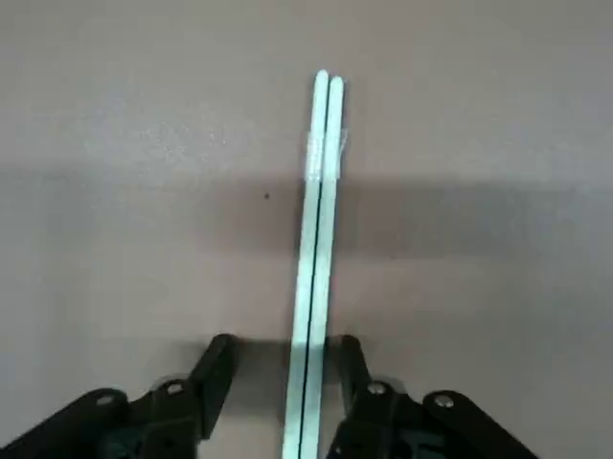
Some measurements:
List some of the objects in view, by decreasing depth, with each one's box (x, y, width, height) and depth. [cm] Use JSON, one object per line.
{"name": "white chopstick", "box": [283, 70, 46, 389], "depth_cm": 15.3}
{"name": "white chopstick", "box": [300, 76, 44, 383], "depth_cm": 14.9}

